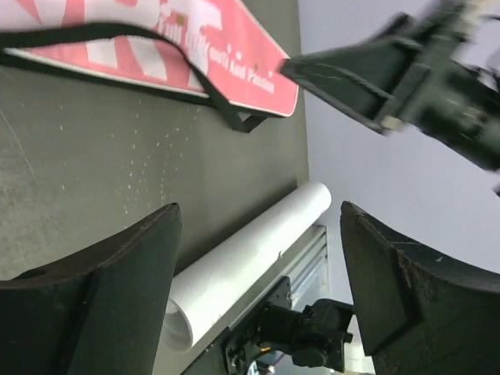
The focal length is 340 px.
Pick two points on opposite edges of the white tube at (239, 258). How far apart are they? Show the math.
Actual size ≈ 6.5 cm
Edges: (223, 242), (259, 278)
Apparent size = √((259 − 223)² + (278 − 242)²) = 51 px
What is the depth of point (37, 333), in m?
0.057
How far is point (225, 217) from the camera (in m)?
0.459
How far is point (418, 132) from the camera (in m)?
0.648
